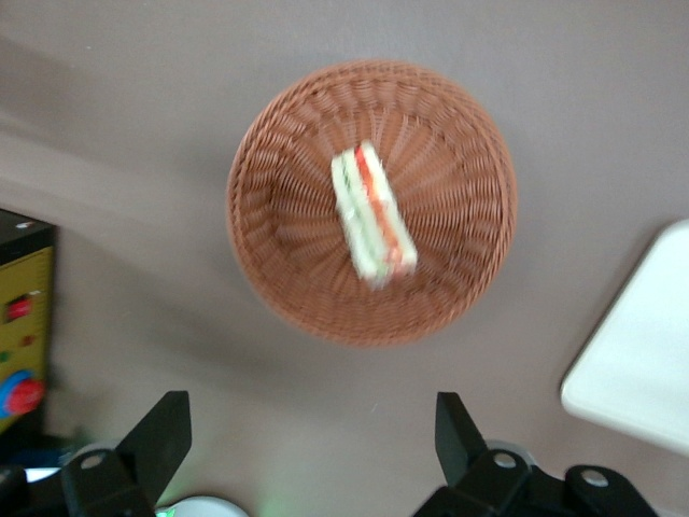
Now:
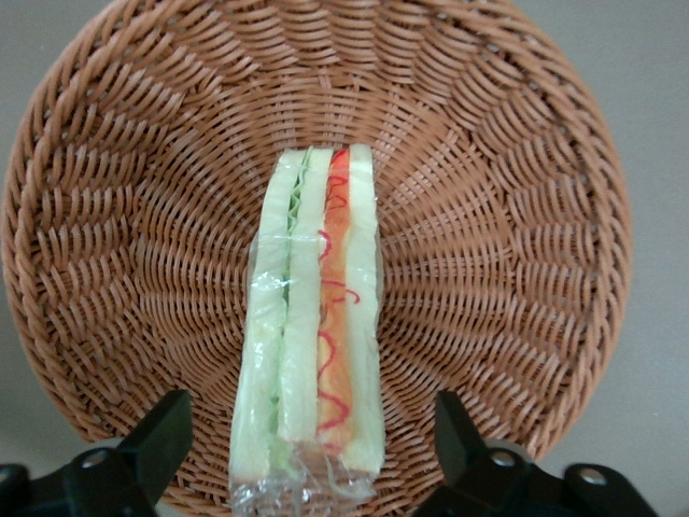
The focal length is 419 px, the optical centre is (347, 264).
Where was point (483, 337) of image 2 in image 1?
[463, 212]
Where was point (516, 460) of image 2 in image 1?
on the gripper
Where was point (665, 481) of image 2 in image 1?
[602, 254]
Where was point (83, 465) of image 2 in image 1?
on the gripper
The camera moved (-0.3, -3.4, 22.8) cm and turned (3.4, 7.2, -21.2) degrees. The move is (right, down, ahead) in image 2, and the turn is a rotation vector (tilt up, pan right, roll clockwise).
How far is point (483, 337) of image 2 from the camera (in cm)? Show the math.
Match in image 1: (463, 212)
Lens distortion: small
With the camera's turn undone = (463, 212) rotated by (-3.4, -7.2, 21.2) degrees = (415, 272)
Parallax in x = 415 - 483 = -68 px
Pixels from centre = 415 - 347 = 68 px
Depth = (focal length * move right - pixels from centre * move ahead) / parallax = (419 * (-0.3) - 68 * 22.8) / (-68) = (-125.7 - 1550.4) / (-68) = -1676.1 / (-68) = 24.6 cm
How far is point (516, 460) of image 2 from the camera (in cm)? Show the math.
Match in image 1: it moves with the camera, so can't triangulate
Depth: about 10.3 cm
